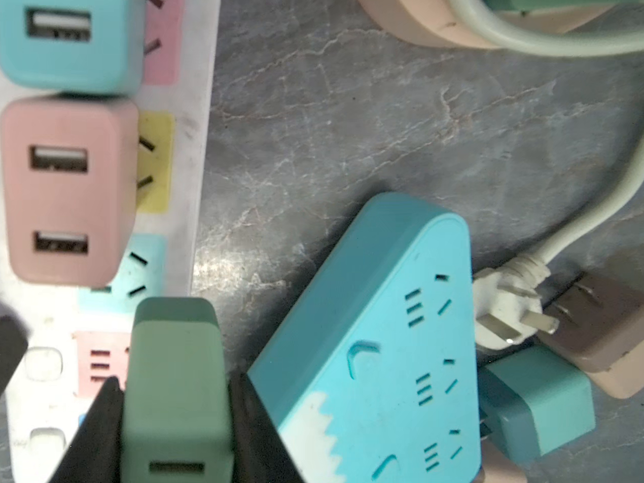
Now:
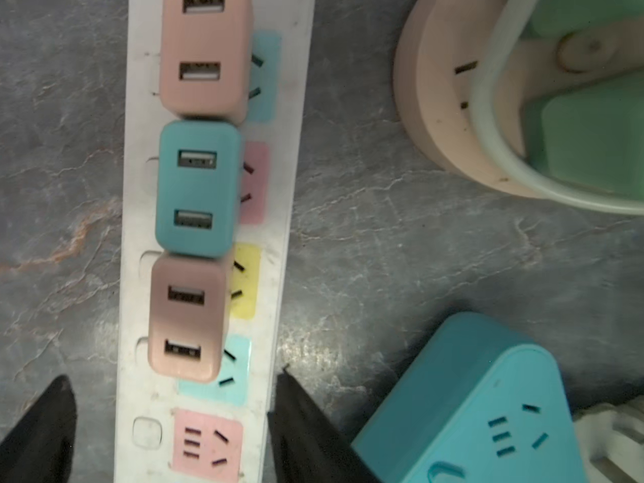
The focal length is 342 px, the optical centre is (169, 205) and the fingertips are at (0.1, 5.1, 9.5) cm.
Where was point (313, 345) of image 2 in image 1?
[234, 243]
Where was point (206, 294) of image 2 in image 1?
[91, 155]
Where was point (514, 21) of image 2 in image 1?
out of view
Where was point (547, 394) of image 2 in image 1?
[457, 262]
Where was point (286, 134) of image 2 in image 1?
out of view
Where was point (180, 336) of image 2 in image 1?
[56, 225]
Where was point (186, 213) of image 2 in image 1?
[46, 16]
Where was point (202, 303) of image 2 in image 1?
[86, 171]
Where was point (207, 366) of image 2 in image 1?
[99, 261]
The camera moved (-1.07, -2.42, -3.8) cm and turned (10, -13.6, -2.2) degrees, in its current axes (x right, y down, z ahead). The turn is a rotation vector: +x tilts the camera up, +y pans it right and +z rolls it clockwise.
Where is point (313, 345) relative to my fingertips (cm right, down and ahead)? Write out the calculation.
Same point in image 1: (234, 243)
Lens distortion: small, but non-square pixels can throw off triangulation
Depth by eye ≈ 18.5 cm
Right of the camera ≈ 7.8 cm
Down from the camera ≈ 7.1 cm
From the fingertips = (right, down, depth) - fingertips = (7.8, 7.1, 18.5) - (0.1, 5.1, 9.5) = (7.7, 2.0, 9.0) cm
Between the fingers? no
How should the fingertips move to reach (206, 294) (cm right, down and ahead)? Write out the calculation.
Same point in image 1: (91, 155)
Lens distortion: small, but non-square pixels can throw off triangulation
Depth by eye ≈ 11.4 cm
Right of the camera ≈ 1.3 cm
Down from the camera ≈ 2.7 cm
From the fingertips = (right, down, depth) - fingertips = (1.3, 2.7, 11.4) - (0.1, 5.1, 9.5) = (1.2, -2.4, 1.9) cm
Between the fingers? no
